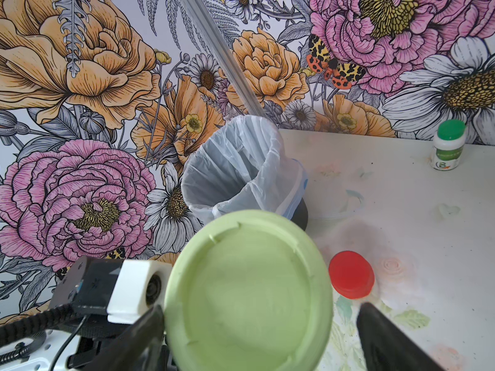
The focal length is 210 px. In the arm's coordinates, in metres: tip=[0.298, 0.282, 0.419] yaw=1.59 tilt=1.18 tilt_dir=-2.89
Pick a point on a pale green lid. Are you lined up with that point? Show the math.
Pale green lid: pixel (249, 289)
Going straight down, the gripper lands at: (262, 312)
Offset right in the picture ≈ -0.002 m
Offset up in the picture ≈ 0.008 m
Picture right, in the arm's axes = (cos(yaw), sin(yaw)) = (cos(1.59), sin(1.59)) = (-0.019, 1.000)
Picture up, in the arm's axes = (-sin(yaw), cos(yaw)) = (-1.000, -0.019)
Move = offset right × picture right + offset up × picture up = -0.002 × (-0.019, 1.000) + 0.008 × (-1.000, -0.019) = (-0.008, -0.002) m
New position = tip + move = (0.298, 0.282) + (-0.008, -0.002) = (0.290, 0.280) m
Distance to move = √((-0.008)² + (-0.002)²) = 0.008 m
Lined up (within 0.02 m)? 0.008 < 0.02, so yes
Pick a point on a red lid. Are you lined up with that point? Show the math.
Red lid: pixel (351, 275)
Going straight down, the gripper lands at: (262, 312)
Offset right in the picture ≈ 0.012 m
Offset up in the picture ≈ 0.092 m
Picture right, in the arm's axes = (cos(yaw), sin(yaw)) = (cos(1.59), sin(1.59)) = (-0.019, 1.000)
Picture up, in the arm's axes = (-sin(yaw), cos(yaw)) = (-1.000, -0.019)
Move = offset right × picture right + offset up × picture up = 0.012 × (-0.019, 1.000) + 0.092 × (-1.000, -0.019) = (-0.092, 0.010) m
New position = tip + move = (0.298, 0.282) + (-0.092, 0.010) = (0.206, 0.292) m
Distance to move = √((-0.092)² + 0.010²) = 0.093 m
Lined up (within 0.02 m)? 0.093 ≥ 0.02, so no
